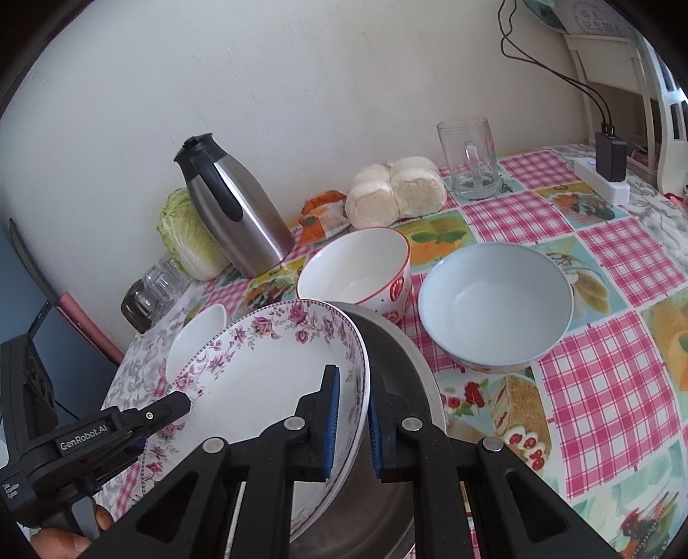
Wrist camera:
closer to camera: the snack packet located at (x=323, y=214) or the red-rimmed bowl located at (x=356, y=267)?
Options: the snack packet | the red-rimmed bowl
the red-rimmed bowl
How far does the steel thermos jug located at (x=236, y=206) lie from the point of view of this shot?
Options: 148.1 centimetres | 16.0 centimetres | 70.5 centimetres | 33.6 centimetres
33.6 centimetres
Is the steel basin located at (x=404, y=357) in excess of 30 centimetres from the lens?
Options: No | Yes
No
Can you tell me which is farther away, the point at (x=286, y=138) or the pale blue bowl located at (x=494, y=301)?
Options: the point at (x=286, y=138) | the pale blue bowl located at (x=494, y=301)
the point at (x=286, y=138)
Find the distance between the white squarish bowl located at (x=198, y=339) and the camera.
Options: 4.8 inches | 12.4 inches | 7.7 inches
12.4 inches
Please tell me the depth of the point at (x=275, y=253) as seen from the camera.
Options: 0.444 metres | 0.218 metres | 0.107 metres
0.444 metres
